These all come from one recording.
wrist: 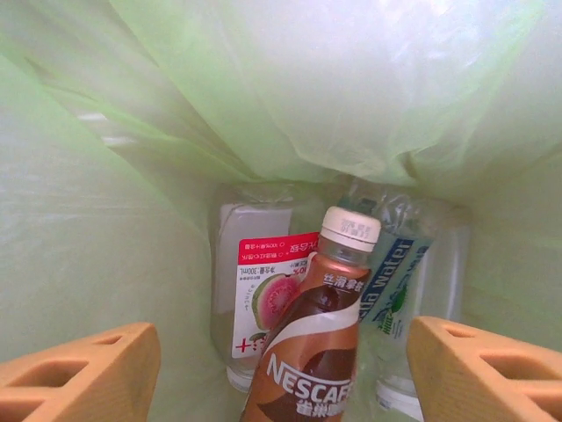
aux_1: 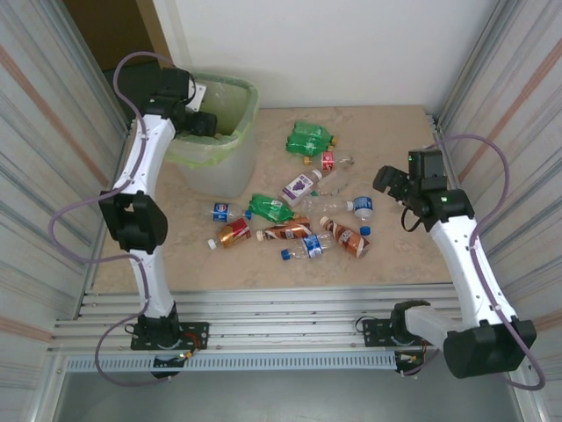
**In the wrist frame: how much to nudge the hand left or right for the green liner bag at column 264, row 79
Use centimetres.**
Left 0.6 centimetres.

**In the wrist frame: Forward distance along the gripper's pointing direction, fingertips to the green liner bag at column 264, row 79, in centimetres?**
Around 7.4 centimetres.

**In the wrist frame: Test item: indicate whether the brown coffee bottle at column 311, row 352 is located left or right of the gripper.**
Right.

